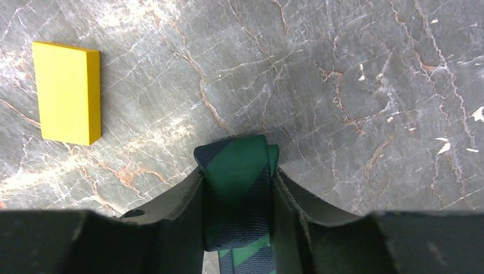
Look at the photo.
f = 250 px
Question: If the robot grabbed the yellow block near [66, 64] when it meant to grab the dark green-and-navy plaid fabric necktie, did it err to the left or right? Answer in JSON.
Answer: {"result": "left"}

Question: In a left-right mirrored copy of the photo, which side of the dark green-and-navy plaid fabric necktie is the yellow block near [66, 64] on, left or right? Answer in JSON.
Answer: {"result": "right"}

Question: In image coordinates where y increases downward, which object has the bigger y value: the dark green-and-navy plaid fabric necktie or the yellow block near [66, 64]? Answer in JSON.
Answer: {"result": "the dark green-and-navy plaid fabric necktie"}

